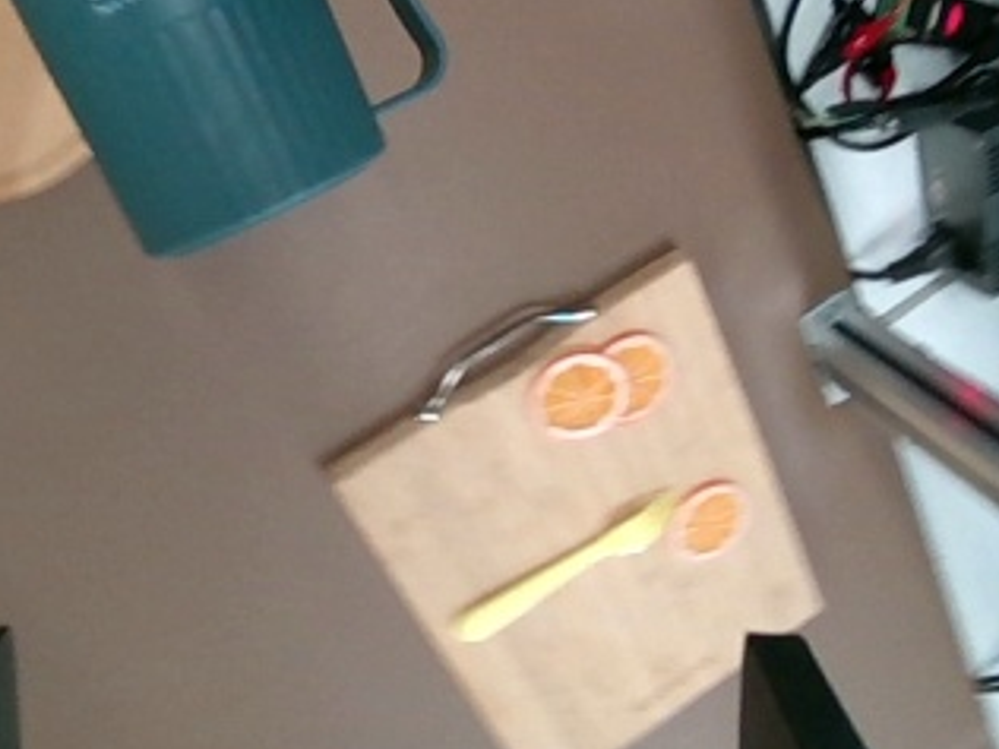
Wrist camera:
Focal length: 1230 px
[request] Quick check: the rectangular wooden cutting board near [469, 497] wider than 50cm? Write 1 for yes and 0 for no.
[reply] 0
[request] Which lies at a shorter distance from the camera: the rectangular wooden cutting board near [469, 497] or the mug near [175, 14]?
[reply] mug
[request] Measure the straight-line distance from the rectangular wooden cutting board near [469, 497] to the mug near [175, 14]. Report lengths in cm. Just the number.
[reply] 45.2
